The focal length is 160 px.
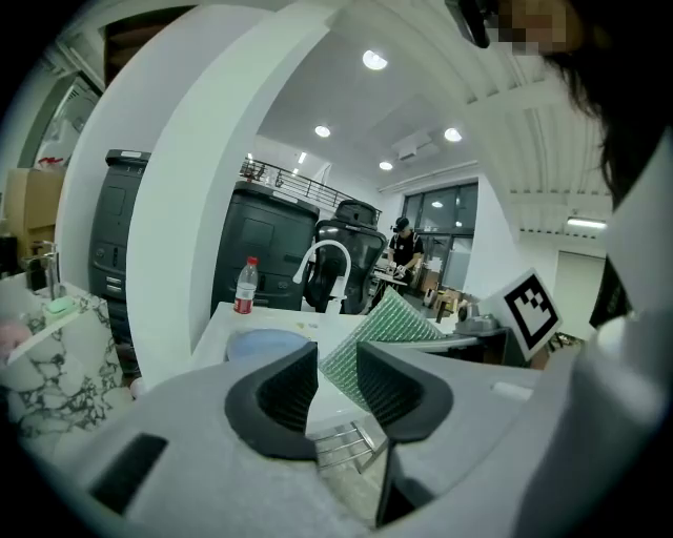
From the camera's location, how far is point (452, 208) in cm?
476.8

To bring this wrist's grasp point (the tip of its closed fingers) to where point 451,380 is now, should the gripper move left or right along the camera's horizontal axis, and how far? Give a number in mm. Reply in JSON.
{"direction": "right", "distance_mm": 36}

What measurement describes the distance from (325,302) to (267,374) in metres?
1.100

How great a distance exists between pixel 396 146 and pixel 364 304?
5915 millimetres

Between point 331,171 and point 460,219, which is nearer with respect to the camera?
point 460,219

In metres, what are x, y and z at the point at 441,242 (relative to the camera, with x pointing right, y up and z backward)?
(3.755, 0.878, -5.079)

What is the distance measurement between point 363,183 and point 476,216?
15.716 feet

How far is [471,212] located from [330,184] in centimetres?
530.4

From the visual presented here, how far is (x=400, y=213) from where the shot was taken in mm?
6683

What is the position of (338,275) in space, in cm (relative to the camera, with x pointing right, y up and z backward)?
(1.1, -6.7, -114.9)

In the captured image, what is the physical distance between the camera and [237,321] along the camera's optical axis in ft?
1.571

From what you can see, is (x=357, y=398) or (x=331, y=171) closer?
(x=357, y=398)

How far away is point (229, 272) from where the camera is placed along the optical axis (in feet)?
2.319

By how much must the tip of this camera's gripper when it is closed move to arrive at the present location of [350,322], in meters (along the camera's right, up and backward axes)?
(0.060, -0.214, -0.627)

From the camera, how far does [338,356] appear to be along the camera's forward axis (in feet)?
0.512

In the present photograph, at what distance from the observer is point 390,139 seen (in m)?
4.357

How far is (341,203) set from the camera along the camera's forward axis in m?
1.135

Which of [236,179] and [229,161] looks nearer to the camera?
[229,161]

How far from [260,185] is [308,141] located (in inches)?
244.17

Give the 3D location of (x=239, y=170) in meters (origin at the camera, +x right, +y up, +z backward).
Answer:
(-0.368, 0.364, -0.493)

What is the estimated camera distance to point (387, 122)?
3721 millimetres

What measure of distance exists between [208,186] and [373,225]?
1024 millimetres

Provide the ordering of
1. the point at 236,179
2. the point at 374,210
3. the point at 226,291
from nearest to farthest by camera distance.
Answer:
the point at 236,179, the point at 226,291, the point at 374,210

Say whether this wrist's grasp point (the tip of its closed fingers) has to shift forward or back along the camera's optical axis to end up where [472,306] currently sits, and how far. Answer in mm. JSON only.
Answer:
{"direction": "forward", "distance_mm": 37}

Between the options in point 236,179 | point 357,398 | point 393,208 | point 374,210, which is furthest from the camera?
point 393,208

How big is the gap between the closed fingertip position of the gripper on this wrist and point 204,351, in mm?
399

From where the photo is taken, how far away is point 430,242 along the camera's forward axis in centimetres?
549.0
